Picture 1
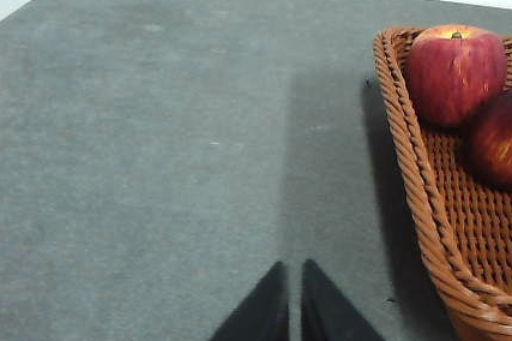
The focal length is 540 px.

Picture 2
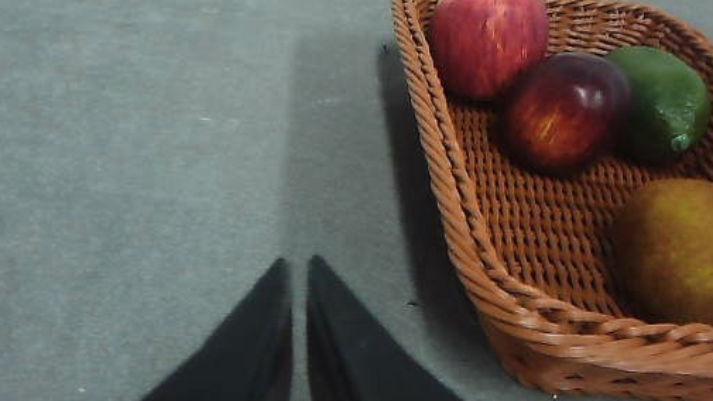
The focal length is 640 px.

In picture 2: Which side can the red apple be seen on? Right
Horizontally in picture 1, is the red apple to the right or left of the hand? Right
